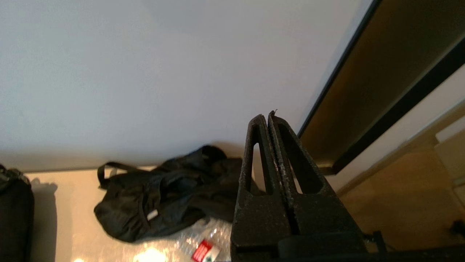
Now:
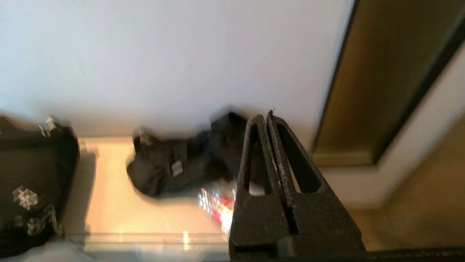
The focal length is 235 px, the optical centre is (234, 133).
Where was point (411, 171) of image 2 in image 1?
[366, 174]
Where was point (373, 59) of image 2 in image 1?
[345, 105]
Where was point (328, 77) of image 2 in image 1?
[302, 119]
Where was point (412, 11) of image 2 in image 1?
[384, 71]
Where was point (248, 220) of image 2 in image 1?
on the gripper
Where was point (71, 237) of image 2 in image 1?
out of view
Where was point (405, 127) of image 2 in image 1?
[366, 148]
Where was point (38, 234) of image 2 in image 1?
out of view
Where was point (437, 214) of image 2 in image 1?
[382, 198]
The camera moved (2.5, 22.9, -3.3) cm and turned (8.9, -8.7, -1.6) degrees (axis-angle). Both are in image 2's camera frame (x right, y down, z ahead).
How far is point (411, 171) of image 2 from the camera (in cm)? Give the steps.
Same point in image 1: (366, 174)
Lens distortion: small
With the camera's turn undone = (366, 174) rotated by (-8.9, 8.7, 1.6) degrees = (423, 225)
Disparity in y = 225 − 171 = 54 px
Pixels from centre = 225 − 133 = 92 px
Depth = (focal length × move down − pixels from centre × move ahead) / disparity = (235 × 22.9 − 92 × (-3.3)) / 54 = (5381.5 − (-303.6)) / 54 = 5685.1 / 54 = 105.3 cm
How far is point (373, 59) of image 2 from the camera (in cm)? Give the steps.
Same point in image 1: (345, 105)
Lens distortion: small
With the camera's turn undone = (345, 105) rotated by (-8.9, 8.7, 1.6) degrees = (392, 145)
Disparity in y = 145 − 59 = 86 px
Pixels from centre = 145 − 133 = 12 px
Depth = (focal length × move down − pixels from centre × move ahead) / disparity = (235 × 22.9 − 12 × (-3.3)) / 86 = (5381.5 − (-39.6)) / 86 = 5421.1 / 86 = 63.0 cm
